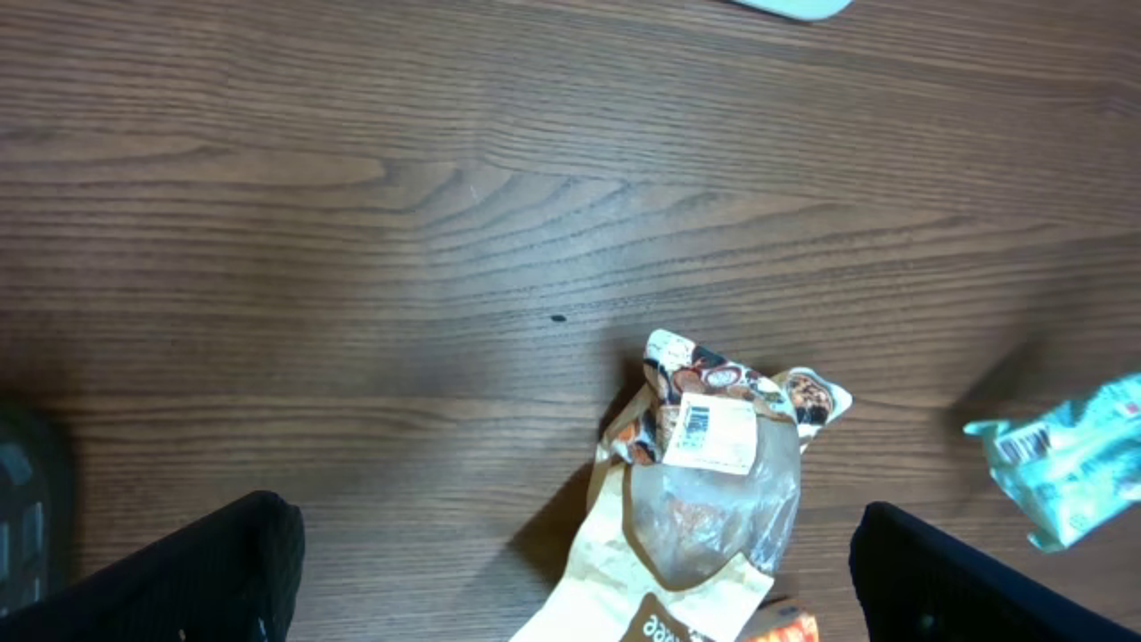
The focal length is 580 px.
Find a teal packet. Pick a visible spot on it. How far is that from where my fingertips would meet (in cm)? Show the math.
Where the fingertips would meet: pixel (567, 528), depth ≈ 9.5 cm
Teal packet: pixel (1063, 457), depth ≈ 32.2 cm
Ahead = object depth - fingertip depth = 32.2 - 9.5 = 22.7 cm
Right of the fingertips ≈ 27.7 cm
Down from the fingertips ≈ 4.2 cm
Distance = √(ahead² + right² + down²) = √(22.7² + 27.7² + 4.2²) = 36.1 cm
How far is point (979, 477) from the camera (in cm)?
39.5
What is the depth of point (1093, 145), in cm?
40.4
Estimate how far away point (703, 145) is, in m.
0.34
